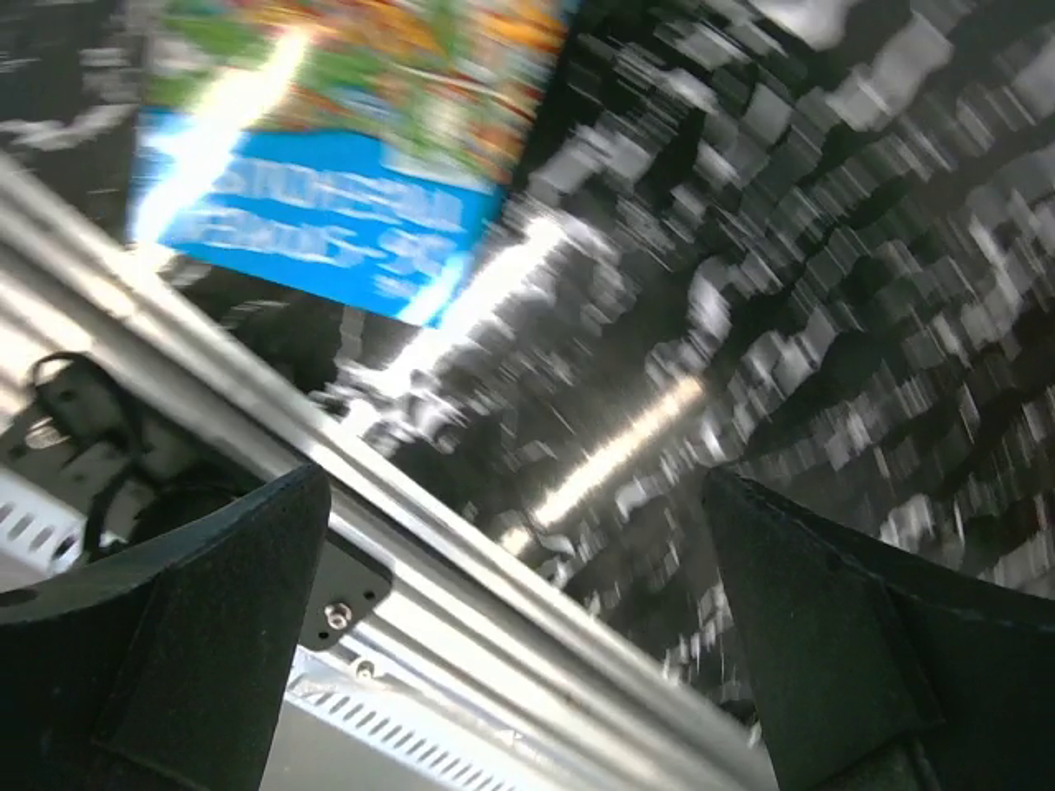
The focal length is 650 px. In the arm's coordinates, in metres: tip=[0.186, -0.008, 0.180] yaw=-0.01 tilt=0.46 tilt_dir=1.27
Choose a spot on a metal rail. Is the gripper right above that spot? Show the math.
Metal rail: pixel (473, 622)
Going straight down, the gripper lands at: (475, 290)
Error right in the image ≈ -0.005 m
Error up in the image ≈ -0.208 m
Image right, in the arm's axes = (cos(yaw), sin(yaw)) = (cos(-0.01), sin(-0.01)) = (1.000, -0.010)
Image up, in the arm's axes = (-sin(yaw), cos(yaw)) = (0.010, 1.000)
Move = error right * image right + error up * image up = -0.005 * (1.000, -0.010) + (-0.208) * (0.010, 1.000) = (-0.007, -0.208) m
New position = tip + move = (0.186, -0.008) + (-0.007, -0.208) = (0.179, -0.216) m
Distance to move = sqrt((-0.007)^2 + (-0.208)^2) = 0.208 m
Lined up (within 0.02 m)? 0.208 >= 0.02, so no
